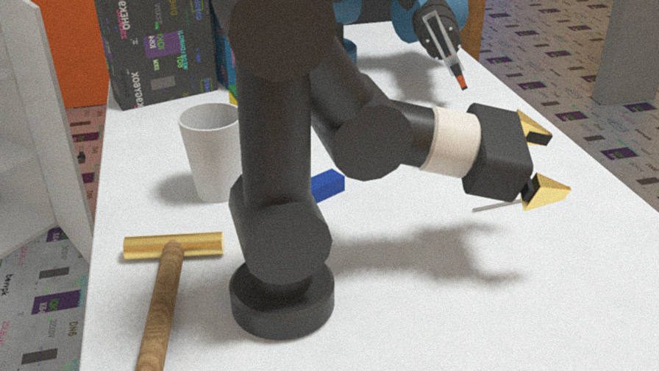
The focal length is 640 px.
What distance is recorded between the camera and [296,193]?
0.57m

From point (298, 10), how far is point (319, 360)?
32.4 centimetres

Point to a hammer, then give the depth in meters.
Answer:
[166,284], 0.664 meters

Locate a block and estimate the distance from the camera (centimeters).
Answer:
(327,185), 83.2 centimeters

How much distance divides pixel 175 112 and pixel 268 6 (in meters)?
0.64

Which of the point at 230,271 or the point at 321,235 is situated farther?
the point at 230,271

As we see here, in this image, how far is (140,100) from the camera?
42.41 inches

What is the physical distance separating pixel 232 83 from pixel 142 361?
2.115 feet

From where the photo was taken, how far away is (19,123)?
2.14 metres

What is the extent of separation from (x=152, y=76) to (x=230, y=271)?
48.1cm

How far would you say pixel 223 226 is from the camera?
2.601ft

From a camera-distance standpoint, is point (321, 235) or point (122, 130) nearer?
point (321, 235)

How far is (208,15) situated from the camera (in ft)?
3.50

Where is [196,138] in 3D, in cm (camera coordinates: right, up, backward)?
(-16.1, 5.6, -77.5)

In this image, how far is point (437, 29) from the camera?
95.9 centimetres

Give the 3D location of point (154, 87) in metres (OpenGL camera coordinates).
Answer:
(-0.293, 0.163, -1.079)

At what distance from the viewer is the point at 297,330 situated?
0.62m

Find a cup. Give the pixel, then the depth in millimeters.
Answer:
(212, 148), 782 millimeters

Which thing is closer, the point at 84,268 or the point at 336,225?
the point at 336,225

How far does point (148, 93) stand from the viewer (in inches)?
42.45
